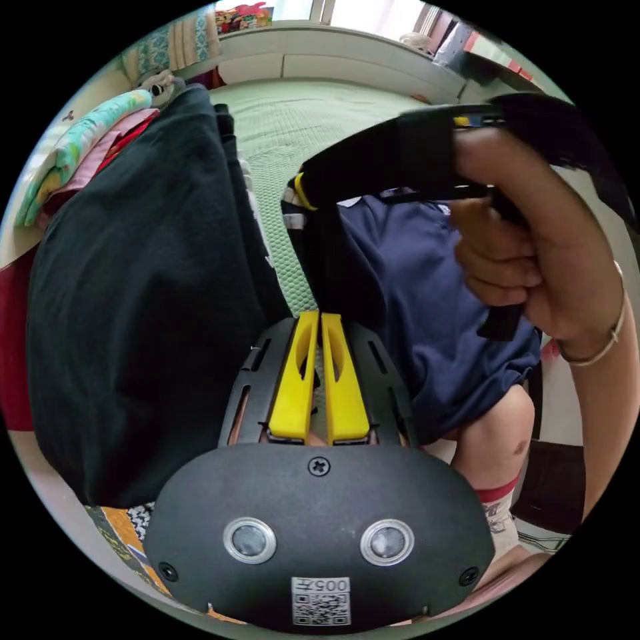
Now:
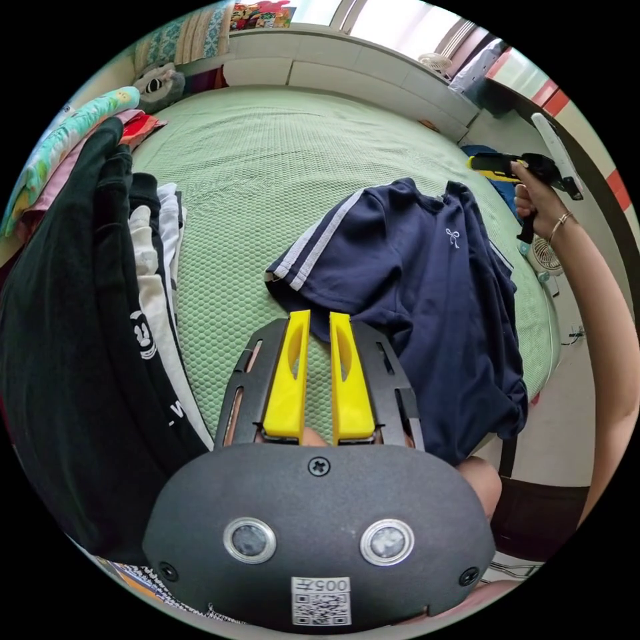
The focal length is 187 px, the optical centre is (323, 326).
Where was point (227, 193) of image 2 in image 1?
[270, 155]
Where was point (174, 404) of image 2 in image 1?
[265, 255]
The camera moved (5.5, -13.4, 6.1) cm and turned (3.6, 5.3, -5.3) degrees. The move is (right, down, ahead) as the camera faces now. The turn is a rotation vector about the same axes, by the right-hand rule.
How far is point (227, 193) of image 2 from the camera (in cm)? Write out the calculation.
Match in image 1: (270, 155)
Lens distortion: too large to triangulate
Estimated depth ≈ 24.6 cm
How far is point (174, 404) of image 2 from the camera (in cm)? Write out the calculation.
Match in image 1: (265, 255)
Lens distortion: too large to triangulate
Estimated depth ≈ 11.9 cm
